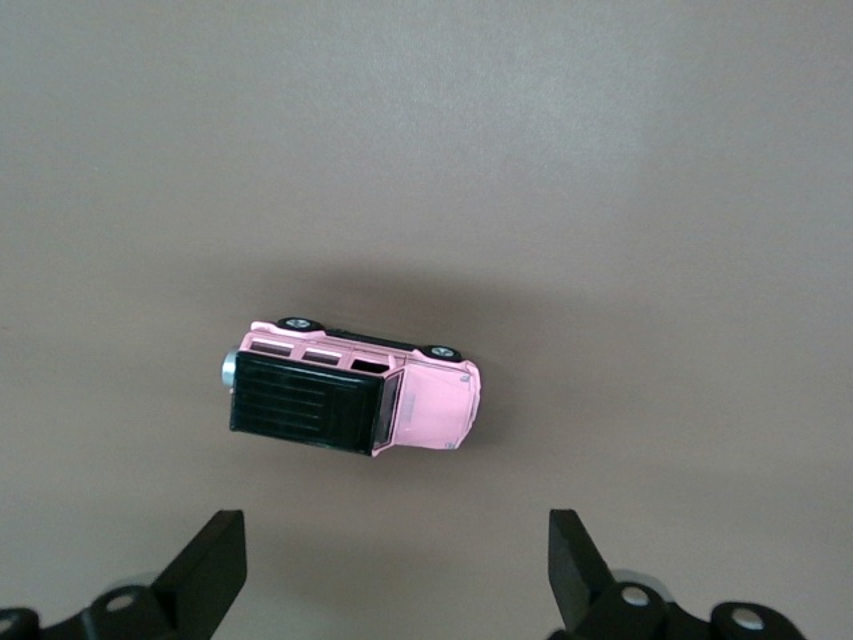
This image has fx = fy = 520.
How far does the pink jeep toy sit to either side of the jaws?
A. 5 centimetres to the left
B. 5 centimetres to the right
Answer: A.
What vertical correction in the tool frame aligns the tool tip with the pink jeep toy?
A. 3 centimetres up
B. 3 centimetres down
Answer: A.
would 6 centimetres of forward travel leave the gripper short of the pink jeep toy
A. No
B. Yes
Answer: B.
